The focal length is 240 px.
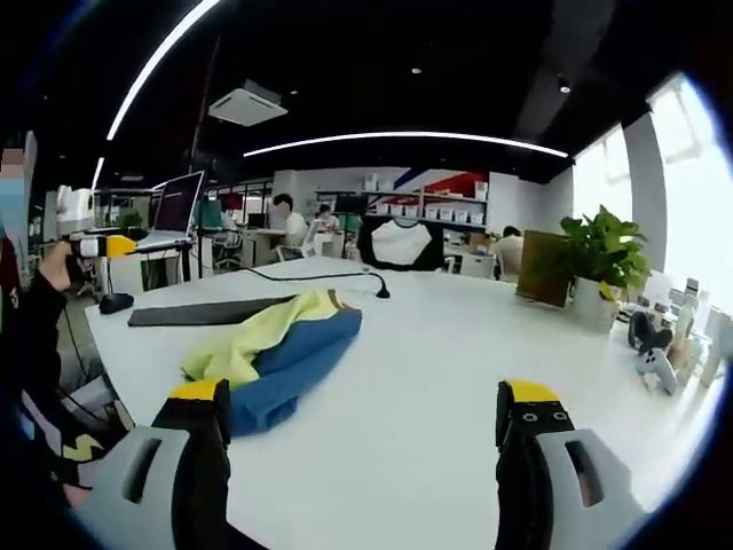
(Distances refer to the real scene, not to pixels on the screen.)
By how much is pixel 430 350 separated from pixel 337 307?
0.710 feet

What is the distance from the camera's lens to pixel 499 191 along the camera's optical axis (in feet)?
14.52

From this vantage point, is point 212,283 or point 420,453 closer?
point 420,453

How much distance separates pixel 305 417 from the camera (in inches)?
7.93

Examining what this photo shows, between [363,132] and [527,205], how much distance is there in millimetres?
3735

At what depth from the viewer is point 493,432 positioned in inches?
7.12

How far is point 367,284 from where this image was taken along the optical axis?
0.78m

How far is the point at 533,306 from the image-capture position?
0.65 meters

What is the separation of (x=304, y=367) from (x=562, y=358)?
0.45m

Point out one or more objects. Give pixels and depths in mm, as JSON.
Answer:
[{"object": "garment", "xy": [276, 348], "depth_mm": 293}, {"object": "template", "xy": [205, 312], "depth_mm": 406}]

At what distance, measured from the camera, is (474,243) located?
294.1 centimetres

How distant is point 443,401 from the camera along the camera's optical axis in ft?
0.79

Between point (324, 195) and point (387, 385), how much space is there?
603.7 cm

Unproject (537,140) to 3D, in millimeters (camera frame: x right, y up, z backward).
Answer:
(2841, 2190, -2740)

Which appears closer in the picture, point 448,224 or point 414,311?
point 414,311

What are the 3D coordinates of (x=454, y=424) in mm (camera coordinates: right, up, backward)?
(92, -155, -201)

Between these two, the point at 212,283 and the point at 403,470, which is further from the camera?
the point at 212,283

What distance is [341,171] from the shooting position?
568.3 centimetres
